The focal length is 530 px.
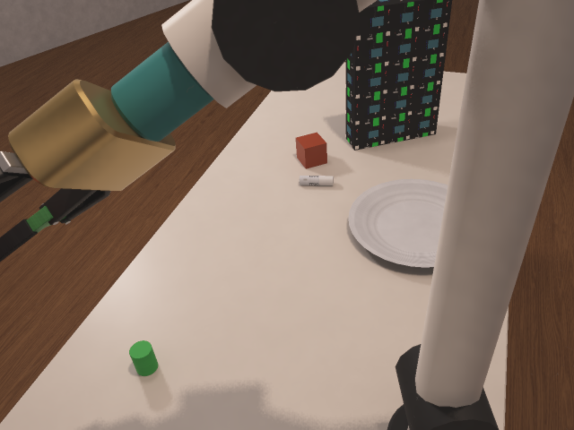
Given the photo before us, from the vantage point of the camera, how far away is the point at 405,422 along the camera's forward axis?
0.596m

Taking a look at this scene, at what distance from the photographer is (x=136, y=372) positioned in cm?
72.2

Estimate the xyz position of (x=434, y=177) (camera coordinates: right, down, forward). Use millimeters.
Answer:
(288, -73, 1018)

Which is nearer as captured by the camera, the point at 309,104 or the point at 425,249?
the point at 425,249

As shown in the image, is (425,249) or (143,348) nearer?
(143,348)

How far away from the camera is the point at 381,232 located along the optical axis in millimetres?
899

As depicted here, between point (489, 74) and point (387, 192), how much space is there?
0.682m

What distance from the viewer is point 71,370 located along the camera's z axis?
28.85 inches

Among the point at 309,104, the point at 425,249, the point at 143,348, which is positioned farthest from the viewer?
the point at 309,104

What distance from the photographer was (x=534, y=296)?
1.741 meters

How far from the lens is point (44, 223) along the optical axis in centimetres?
41.5

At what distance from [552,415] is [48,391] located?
4.231 ft

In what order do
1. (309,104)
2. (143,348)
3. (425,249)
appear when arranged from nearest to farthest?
1. (143,348)
2. (425,249)
3. (309,104)

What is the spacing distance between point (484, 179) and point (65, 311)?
179.2 cm

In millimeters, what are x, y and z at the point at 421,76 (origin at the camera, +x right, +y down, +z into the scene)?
(268, -277, 1045)

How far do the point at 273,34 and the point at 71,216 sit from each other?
232 mm

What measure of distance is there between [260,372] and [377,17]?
2.119ft

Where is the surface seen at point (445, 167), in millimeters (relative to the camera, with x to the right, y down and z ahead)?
(317, -96, 1044)

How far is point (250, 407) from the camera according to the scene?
2.188 ft

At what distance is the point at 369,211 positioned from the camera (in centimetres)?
93.4

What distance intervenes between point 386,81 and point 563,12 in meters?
0.795

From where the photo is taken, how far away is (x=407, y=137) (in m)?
1.128
